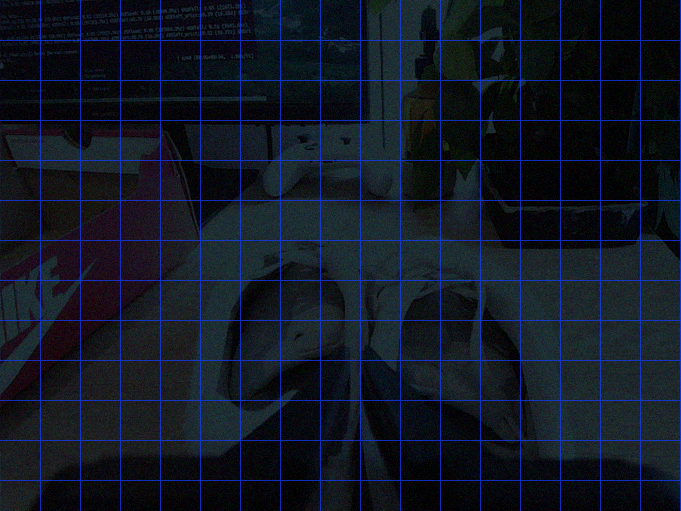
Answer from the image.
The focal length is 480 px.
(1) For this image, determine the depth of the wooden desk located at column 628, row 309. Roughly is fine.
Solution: 35 centimetres
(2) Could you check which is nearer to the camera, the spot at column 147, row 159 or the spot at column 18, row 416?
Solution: the spot at column 18, row 416
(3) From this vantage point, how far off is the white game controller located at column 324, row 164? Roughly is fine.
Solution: 58 centimetres
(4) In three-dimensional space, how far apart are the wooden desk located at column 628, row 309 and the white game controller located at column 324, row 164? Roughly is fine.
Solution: 36 centimetres
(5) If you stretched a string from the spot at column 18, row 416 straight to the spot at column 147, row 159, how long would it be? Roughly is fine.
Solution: 21 centimetres
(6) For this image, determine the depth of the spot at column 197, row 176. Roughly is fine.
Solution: 63 centimetres
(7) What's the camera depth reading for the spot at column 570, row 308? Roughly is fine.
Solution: 36 centimetres
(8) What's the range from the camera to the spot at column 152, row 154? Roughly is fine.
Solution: 40 centimetres
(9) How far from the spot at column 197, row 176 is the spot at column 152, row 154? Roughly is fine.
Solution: 24 centimetres
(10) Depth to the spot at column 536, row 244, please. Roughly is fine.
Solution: 43 centimetres
